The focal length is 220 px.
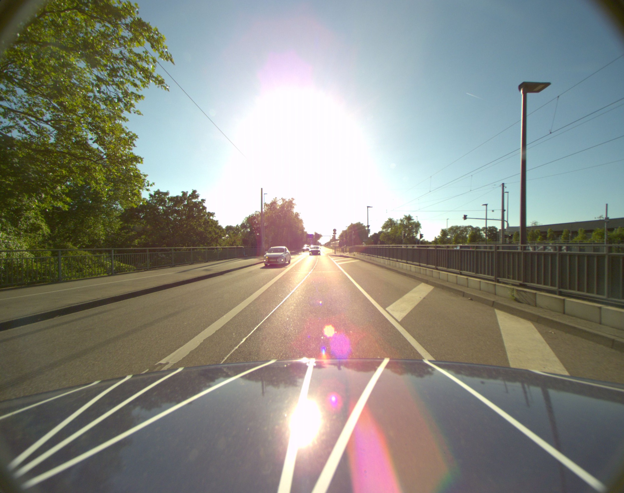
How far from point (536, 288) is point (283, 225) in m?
49.7

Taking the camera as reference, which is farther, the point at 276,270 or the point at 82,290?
the point at 276,270

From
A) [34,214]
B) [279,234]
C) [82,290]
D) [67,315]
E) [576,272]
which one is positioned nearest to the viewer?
[576,272]

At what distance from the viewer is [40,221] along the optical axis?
34.2 ft

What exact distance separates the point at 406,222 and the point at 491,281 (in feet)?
232

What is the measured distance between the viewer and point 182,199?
28.6 m

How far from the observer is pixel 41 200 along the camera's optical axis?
871 cm

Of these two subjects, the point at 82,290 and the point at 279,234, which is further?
the point at 279,234

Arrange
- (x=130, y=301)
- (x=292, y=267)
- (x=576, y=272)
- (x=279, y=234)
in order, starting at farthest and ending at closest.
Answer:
(x=279, y=234) → (x=292, y=267) → (x=130, y=301) → (x=576, y=272)

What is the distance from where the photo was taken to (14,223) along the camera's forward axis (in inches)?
368

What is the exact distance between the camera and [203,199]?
96.7 feet

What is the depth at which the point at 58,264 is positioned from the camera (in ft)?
30.4

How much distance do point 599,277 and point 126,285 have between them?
43.6ft

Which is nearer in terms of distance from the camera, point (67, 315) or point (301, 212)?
point (67, 315)

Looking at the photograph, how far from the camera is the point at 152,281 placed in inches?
390

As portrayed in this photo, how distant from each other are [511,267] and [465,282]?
60.6 inches

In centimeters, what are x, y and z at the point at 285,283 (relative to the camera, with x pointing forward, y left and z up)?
(953, 119, -152)

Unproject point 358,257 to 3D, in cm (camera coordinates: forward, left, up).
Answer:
(2254, -468, -84)

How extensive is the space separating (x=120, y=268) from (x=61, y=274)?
566 cm

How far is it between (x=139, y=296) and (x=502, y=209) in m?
48.9

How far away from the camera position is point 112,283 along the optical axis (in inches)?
369

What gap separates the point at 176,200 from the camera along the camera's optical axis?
2714 cm

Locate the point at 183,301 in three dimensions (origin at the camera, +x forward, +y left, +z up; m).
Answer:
(6.94, 4.12, -1.67)
